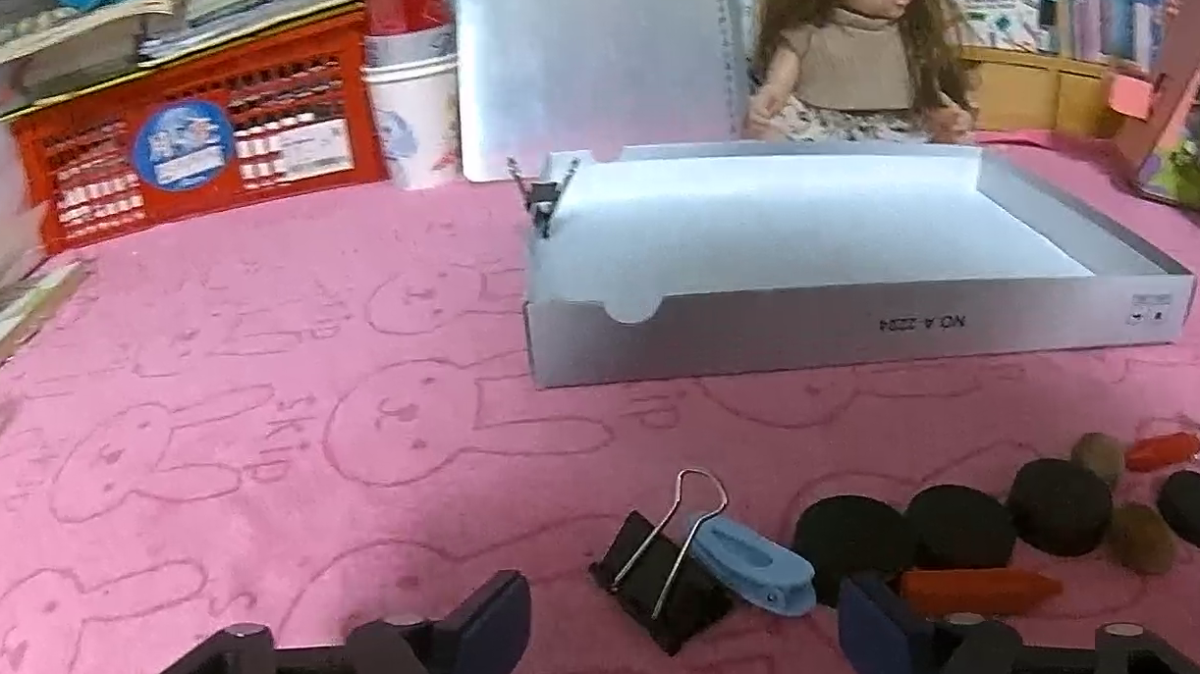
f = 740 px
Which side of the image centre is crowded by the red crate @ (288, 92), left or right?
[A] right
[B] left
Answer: [B] left
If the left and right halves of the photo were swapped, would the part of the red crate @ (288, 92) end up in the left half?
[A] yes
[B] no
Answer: [B] no
